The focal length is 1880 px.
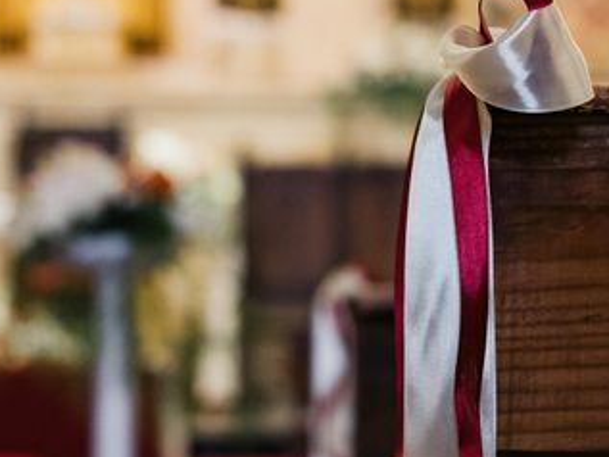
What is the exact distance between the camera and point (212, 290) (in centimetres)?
918

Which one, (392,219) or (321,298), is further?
(392,219)

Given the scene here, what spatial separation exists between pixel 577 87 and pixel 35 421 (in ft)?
12.3

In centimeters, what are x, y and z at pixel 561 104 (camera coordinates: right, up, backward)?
(25, 12, -179)

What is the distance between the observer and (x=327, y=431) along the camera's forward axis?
15.8ft

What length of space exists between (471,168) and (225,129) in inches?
337

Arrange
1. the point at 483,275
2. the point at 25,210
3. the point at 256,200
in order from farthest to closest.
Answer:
the point at 256,200, the point at 25,210, the point at 483,275

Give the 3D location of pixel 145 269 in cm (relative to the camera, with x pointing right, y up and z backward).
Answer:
(-39, -10, -456)

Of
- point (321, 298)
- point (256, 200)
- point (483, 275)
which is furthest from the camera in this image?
point (256, 200)

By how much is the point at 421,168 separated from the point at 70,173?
273 centimetres

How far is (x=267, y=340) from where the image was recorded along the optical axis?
9469 millimetres

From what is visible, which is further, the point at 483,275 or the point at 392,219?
the point at 392,219

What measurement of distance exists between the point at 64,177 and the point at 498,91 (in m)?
2.81

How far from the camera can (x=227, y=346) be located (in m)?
9.05

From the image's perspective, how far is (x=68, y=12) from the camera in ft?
34.5

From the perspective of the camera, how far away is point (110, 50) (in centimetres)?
1054

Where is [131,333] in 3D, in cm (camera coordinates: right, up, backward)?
(-41, -25, -450)

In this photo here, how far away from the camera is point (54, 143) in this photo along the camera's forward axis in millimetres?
10297

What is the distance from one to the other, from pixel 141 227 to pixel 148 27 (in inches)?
260

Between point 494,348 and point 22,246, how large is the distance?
2.71 m

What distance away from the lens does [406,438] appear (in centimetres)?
189

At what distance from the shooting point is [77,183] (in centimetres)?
450

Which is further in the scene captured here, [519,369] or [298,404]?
[298,404]
